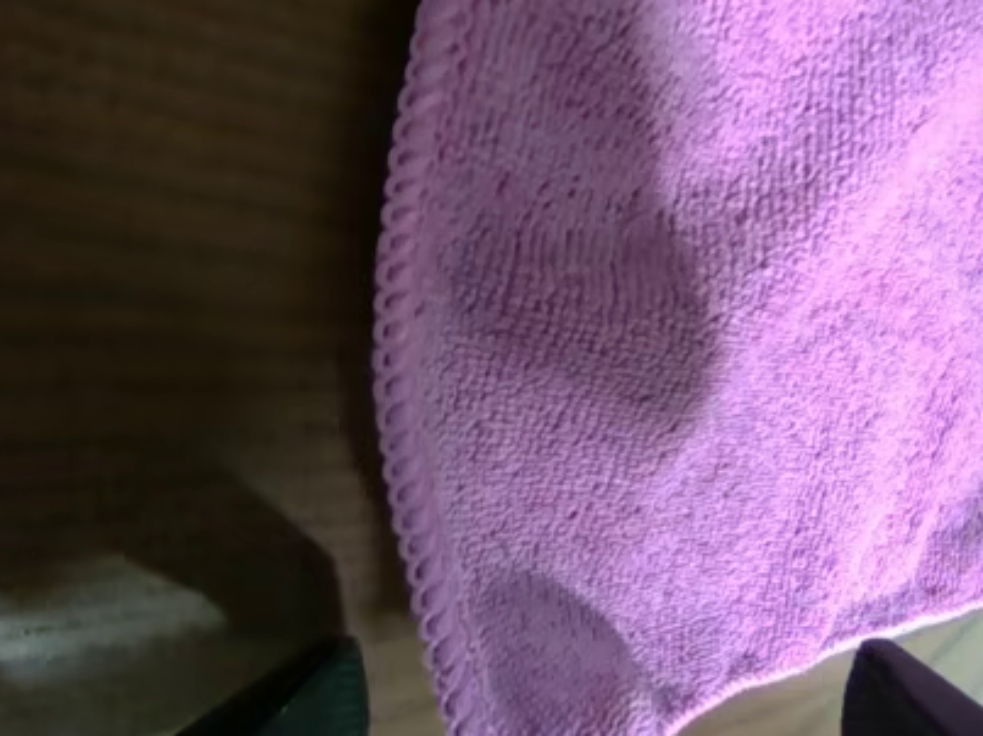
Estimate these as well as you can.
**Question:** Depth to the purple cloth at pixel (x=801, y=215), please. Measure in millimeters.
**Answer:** 128

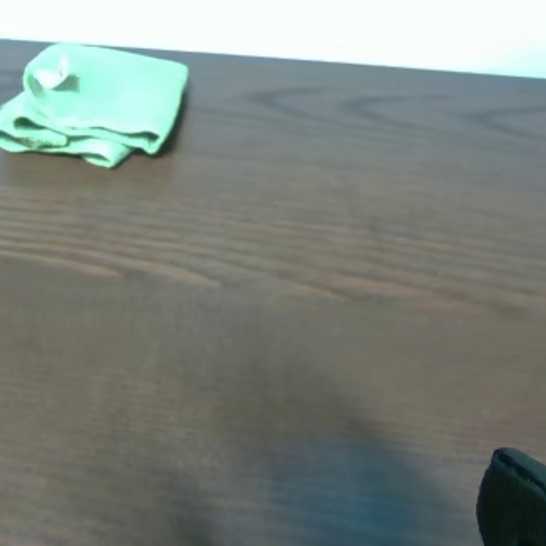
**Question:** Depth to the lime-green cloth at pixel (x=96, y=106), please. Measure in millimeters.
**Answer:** 425

